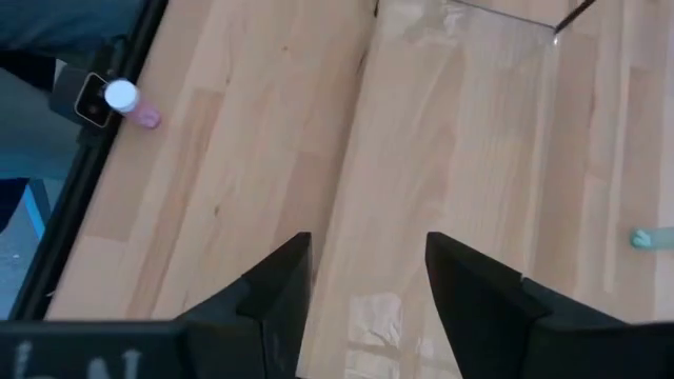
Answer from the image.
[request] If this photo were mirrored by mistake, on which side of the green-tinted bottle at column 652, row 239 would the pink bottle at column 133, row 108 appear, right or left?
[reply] Right
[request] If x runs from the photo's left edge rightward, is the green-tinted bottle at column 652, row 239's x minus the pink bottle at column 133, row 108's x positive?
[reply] Yes
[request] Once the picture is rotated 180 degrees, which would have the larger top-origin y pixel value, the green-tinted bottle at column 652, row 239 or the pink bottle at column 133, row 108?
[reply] The pink bottle
